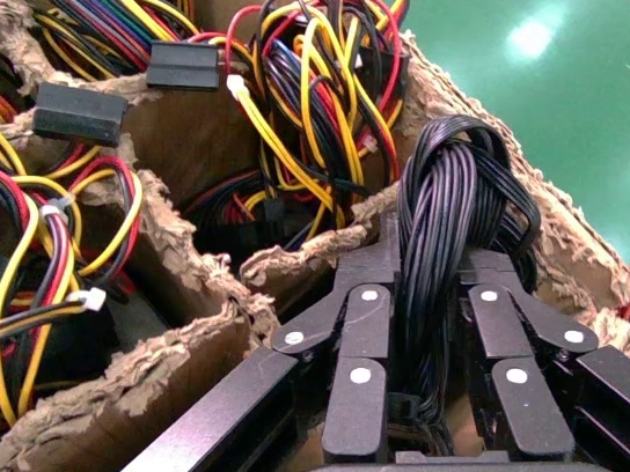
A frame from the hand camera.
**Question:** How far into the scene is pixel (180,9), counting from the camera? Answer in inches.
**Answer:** 9.4 inches

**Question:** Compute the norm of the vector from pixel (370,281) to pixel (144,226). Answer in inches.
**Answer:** 3.1 inches

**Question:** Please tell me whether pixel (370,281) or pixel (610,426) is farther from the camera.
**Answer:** pixel (370,281)

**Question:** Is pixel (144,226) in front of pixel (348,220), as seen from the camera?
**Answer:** yes

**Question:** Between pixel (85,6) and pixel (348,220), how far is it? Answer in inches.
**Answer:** 4.5 inches

